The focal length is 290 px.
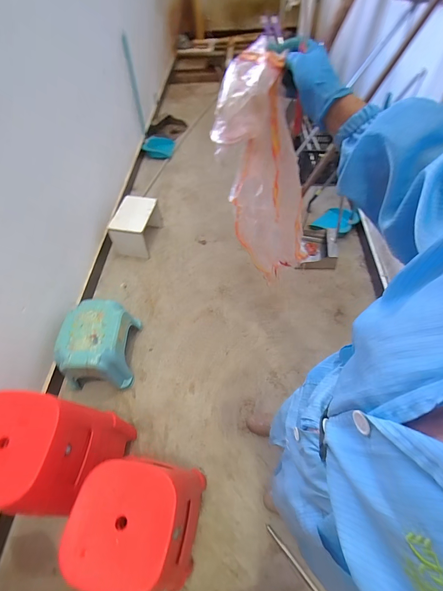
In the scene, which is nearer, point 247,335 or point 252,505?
point 252,505

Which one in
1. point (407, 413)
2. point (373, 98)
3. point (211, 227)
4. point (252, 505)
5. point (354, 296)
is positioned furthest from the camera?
point (211, 227)

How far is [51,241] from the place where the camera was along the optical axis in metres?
2.134

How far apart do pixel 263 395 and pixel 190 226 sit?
3.964ft

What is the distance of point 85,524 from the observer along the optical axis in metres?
0.704

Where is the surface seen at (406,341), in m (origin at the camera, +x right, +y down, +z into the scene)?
(0.150, 0.037, 0.236)

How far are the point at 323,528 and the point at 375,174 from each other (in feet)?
1.581

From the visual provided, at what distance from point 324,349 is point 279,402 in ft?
1.155

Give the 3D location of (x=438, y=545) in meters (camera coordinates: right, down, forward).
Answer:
(0.127, 0.146, 0.171)

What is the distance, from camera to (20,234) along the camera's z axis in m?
2.017

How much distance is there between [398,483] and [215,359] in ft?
4.048

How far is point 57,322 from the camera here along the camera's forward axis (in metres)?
2.311

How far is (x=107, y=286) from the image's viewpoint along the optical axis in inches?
65.76

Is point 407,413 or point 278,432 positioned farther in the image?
point 278,432

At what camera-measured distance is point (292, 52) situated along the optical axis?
44.6 centimetres

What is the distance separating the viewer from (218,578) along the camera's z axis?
3.165 feet

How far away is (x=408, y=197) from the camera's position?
0.371 meters

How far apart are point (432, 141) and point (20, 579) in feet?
5.181

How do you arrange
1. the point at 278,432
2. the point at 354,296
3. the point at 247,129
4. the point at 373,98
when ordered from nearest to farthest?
the point at 247,129
the point at 278,432
the point at 373,98
the point at 354,296

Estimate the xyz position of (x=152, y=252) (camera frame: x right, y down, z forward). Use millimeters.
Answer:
(-424, -263, 1787)

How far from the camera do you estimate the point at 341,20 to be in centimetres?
185.4

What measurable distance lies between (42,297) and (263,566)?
7.053 feet

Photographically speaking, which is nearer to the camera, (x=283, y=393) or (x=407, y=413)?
(x=407, y=413)
